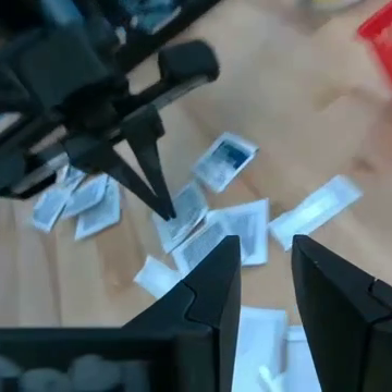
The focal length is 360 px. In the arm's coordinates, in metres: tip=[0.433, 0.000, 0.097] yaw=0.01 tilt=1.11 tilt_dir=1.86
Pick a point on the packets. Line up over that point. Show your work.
Packets: pixel (253, 233)
Where the gripper would land: (360, 344)
Error right in the picture: about -0.056 m
Error up in the picture: about 0.082 m
Picture right, in the arm's axes = (cos(yaw), sin(yaw)) = (cos(0.01), sin(0.01)) = (1.000, 0.010)
Picture up, in the arm's axes = (-sin(yaw), cos(yaw)) = (-0.010, 1.000)
Move = error right * picture right + error up * picture up = -0.056 * (1.000, 0.010) + 0.082 * (-0.010, 1.000) = (-0.057, 0.081) m
Goal = tip + move = (0.433, 0.000) + (-0.057, 0.081) = (0.376, 0.081) m
Length of the move = sqrt((-0.057)^2 + 0.081^2) = 0.099 m
Lined up before the move (within 0.02 m)? 0.099 >= 0.02, so no
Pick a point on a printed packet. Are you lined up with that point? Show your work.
Printed packet: pixel (185, 230)
Where the gripper would land: (360, 344)
Error right in the picture: about -0.113 m
Error up in the picture: about 0.100 m
Picture right, in the arm's axes = (cos(yaw), sin(yaw)) = (cos(0.01), sin(0.01)) = (1.000, 0.010)
Picture up, in the arm's axes = (-sin(yaw), cos(yaw)) = (-0.010, 1.000)
Move = error right * picture right + error up * picture up = -0.113 * (1.000, 0.010) + 0.100 * (-0.010, 1.000) = (-0.114, 0.099) m
Goal = tip + move = (0.433, 0.000) + (-0.114, 0.099) = (0.319, 0.099) m
Length of the move = sqrt((-0.114)^2 + 0.099^2) = 0.151 m
Lined up (within 0.02 m)? 0.151 >= 0.02, so no
